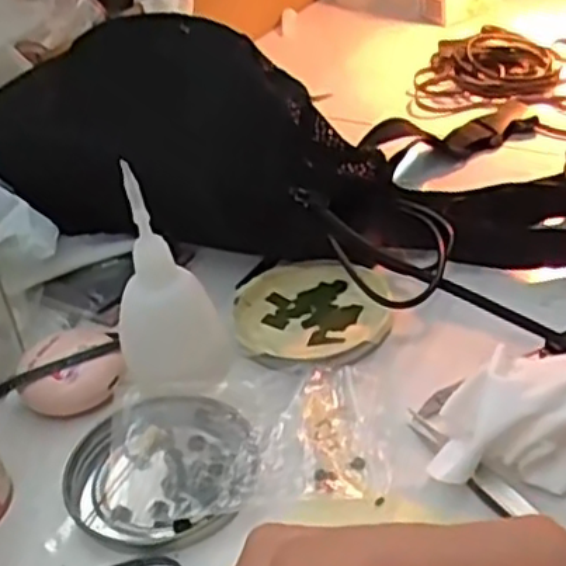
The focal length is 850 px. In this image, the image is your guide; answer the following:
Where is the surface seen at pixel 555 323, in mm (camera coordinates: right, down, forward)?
(137, 20, 419)

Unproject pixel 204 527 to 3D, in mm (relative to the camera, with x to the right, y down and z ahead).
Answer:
(-30, 95, 328)

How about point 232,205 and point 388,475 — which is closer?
point 388,475

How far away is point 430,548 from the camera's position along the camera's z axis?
0.440 feet

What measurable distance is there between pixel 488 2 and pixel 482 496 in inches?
21.26

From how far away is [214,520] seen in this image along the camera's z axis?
328mm

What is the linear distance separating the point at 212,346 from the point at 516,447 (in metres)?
0.14

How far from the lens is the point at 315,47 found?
2.411 ft

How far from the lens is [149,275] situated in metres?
0.37

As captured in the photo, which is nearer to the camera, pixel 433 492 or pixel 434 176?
pixel 433 492

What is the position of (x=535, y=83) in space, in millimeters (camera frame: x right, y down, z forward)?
(181, -142, 604)

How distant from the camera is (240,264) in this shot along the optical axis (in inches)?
19.29

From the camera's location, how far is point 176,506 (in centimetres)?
34.2

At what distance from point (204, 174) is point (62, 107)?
0.10 m

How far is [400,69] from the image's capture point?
661mm

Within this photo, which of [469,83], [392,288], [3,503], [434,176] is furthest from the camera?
[469,83]

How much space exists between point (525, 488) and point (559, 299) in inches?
4.96

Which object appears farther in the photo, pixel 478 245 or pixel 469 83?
pixel 469 83

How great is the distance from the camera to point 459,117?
598mm

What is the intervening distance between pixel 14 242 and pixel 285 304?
0.14 meters

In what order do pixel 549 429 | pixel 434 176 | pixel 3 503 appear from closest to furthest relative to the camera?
pixel 549 429, pixel 3 503, pixel 434 176

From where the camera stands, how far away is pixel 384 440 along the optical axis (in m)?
0.36

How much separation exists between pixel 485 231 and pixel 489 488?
158 mm
